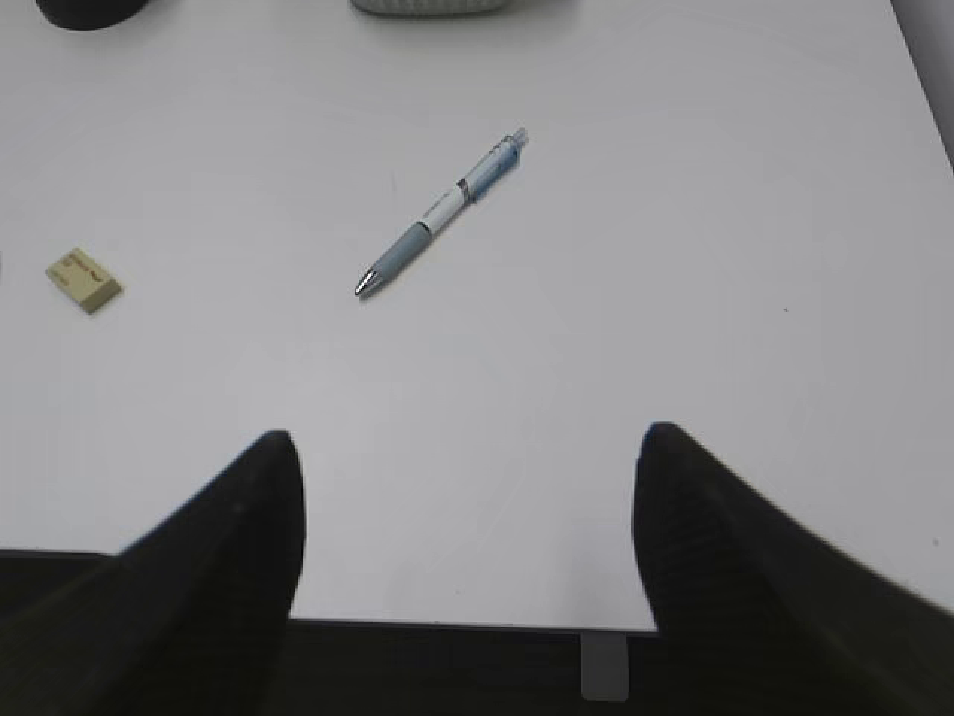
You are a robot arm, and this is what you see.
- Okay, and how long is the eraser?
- 3.4 centimetres
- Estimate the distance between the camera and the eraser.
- 37.7 centimetres
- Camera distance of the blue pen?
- 39.8 centimetres
